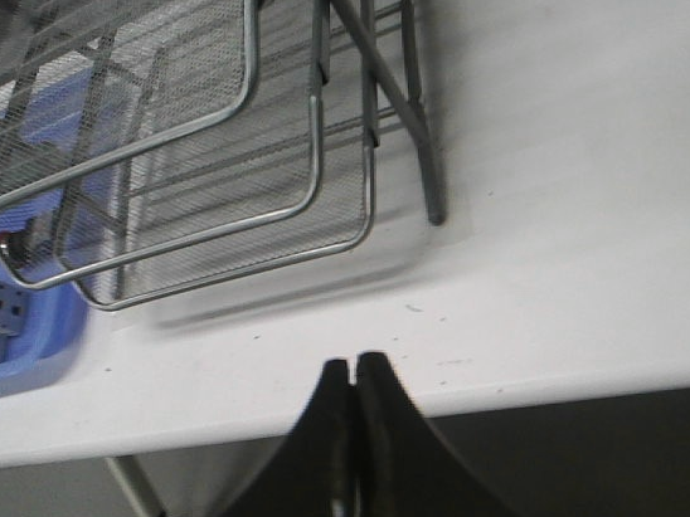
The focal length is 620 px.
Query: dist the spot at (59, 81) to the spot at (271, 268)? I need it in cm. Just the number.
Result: 17.9
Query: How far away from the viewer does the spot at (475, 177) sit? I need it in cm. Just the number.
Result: 38.9
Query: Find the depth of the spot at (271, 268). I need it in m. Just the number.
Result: 0.384
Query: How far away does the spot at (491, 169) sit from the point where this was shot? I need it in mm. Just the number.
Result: 386
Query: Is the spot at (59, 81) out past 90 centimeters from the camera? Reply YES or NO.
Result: NO
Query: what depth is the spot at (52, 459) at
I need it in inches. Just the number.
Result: 19.5
